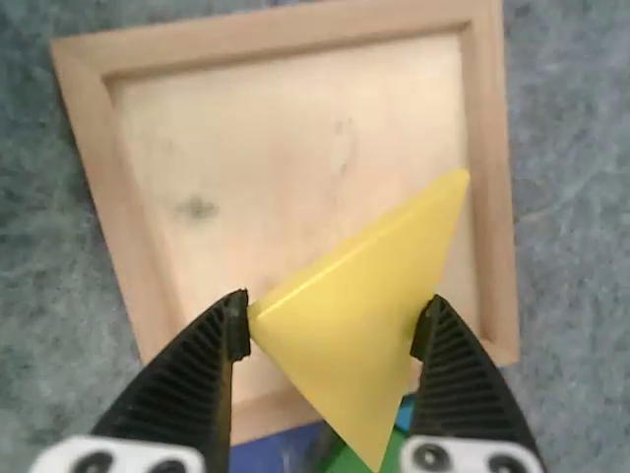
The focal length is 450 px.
Now find how far the wooden tray at [286, 33] is from the spot at pixel [484, 226].
0.096 m
The wooden tray at [286, 33] vs the spot at pixel [195, 380], which is nearer the lens?
the spot at pixel [195, 380]
Let me know whether the spot at pixel [356, 148] is farther from the camera than 0.2 m. Write 1 for yes and 0 for no.
0
Which is the more faraway one, the spot at pixel [577, 248] or the spot at pixel [278, 225]?
the spot at pixel [577, 248]
what is distance between the spot at pixel [90, 366] and the spot at pixel [278, 225]
0.075 m
